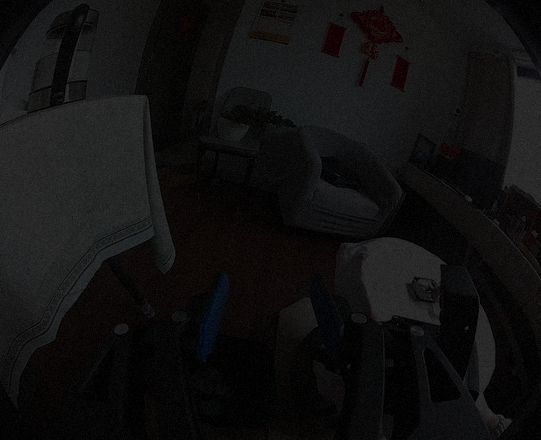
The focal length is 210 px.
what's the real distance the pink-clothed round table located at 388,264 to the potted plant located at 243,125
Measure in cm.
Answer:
120.8
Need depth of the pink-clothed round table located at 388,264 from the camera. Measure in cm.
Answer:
39.9
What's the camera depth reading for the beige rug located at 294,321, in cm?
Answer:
80.3
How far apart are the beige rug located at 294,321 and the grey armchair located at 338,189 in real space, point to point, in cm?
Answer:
83.1
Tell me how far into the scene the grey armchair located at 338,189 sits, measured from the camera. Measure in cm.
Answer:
124.1
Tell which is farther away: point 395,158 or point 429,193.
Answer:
point 395,158
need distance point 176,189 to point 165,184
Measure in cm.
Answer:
10.3
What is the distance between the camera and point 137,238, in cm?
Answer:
36.5
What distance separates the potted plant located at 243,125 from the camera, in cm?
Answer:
125.3
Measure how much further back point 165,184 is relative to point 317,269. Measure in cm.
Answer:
33.1
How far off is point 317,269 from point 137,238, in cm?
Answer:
97.9
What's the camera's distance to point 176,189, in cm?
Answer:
149.5
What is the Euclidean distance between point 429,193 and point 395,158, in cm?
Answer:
52.6
